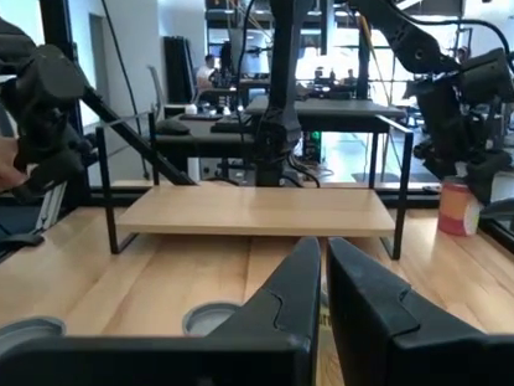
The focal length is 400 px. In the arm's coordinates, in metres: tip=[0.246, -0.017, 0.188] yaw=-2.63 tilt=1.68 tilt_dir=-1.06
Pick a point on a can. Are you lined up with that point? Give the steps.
Can: at (27, 329)
Where the gripper would land if lowered vertically: below the picture
Error right in the picture ≈ -0.209 m
Error up in the picture ≈ 0.175 m
Picture right, in the arm's axes = (cos(yaw), sin(yaw)) = (cos(-2.63), sin(-2.63)) = (-0.872, -0.490)
Picture up, in the arm's axes = (-sin(yaw), cos(yaw)) = (0.490, -0.872)
Move = error right × picture right + error up × picture up = -0.209 × (-0.872, -0.490) + 0.175 × (0.490, -0.872) = (0.268, -0.050) m
Goal = tip + move = (0.246, -0.017) + (0.268, -0.050) = (0.514, -0.067) m
Distance to move = √(0.268² + (-0.050)²) = 0.273 m
Lined up (within 0.02 m)? 0.273 ≥ 0.02, so no
